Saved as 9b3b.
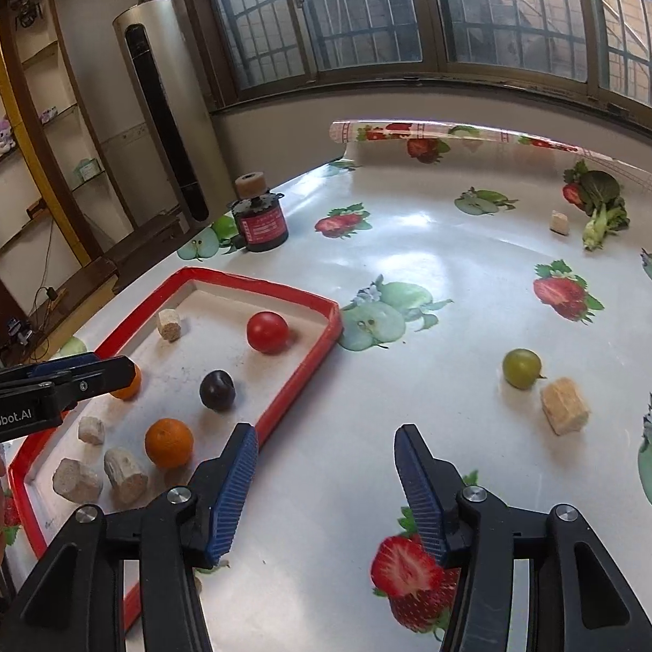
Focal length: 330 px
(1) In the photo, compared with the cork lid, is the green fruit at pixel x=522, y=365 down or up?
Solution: down
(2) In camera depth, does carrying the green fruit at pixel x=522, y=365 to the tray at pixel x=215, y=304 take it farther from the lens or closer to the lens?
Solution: farther
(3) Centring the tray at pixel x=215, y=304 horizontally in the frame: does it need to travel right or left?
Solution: right
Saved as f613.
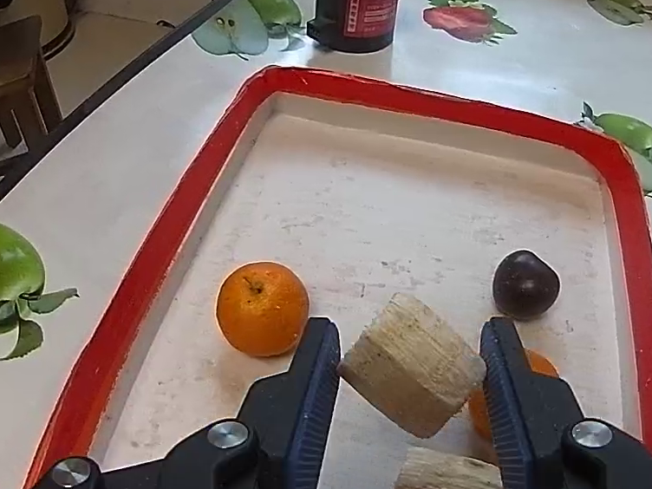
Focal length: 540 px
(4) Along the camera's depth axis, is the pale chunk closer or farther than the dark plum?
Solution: closer
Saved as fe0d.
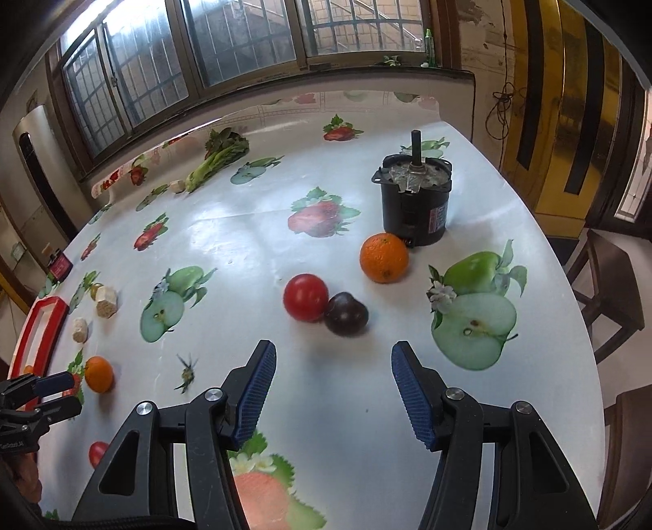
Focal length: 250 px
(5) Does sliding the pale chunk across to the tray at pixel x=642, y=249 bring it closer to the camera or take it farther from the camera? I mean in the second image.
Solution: farther
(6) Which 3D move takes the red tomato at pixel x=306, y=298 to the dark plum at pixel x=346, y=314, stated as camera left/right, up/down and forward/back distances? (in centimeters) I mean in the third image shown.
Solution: right 2.5, down 0.9 and back 0.6
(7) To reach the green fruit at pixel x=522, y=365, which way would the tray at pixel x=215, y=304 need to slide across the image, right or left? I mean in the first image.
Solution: right
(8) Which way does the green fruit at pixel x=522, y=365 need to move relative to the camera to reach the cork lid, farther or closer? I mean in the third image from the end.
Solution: farther
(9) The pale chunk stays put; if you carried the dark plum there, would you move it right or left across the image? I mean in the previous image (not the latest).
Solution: left
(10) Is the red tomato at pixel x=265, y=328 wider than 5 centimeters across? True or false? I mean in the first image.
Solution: False.
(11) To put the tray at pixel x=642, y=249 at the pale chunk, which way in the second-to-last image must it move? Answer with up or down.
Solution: down
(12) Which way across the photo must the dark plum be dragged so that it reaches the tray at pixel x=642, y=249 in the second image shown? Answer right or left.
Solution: right
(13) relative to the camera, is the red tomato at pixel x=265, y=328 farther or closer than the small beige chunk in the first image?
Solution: farther
